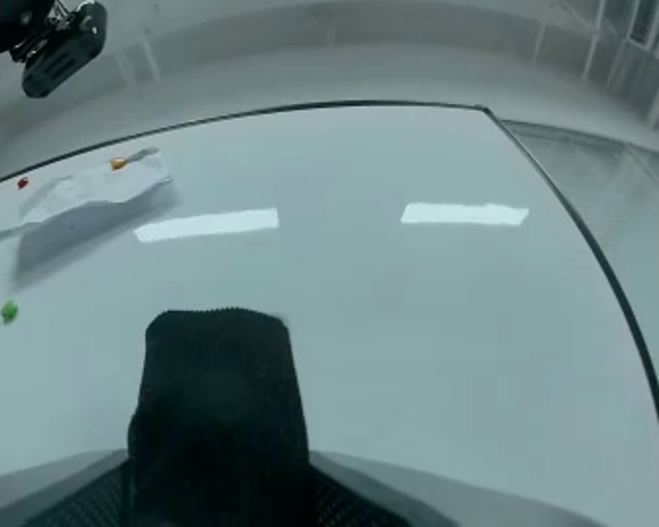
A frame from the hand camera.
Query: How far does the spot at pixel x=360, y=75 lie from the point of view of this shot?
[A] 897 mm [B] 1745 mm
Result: B
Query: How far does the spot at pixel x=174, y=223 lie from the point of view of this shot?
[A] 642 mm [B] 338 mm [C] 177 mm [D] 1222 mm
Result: B
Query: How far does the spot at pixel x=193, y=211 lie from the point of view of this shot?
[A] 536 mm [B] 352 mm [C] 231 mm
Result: B
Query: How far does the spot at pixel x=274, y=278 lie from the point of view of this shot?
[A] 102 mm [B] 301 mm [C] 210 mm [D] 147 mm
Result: B
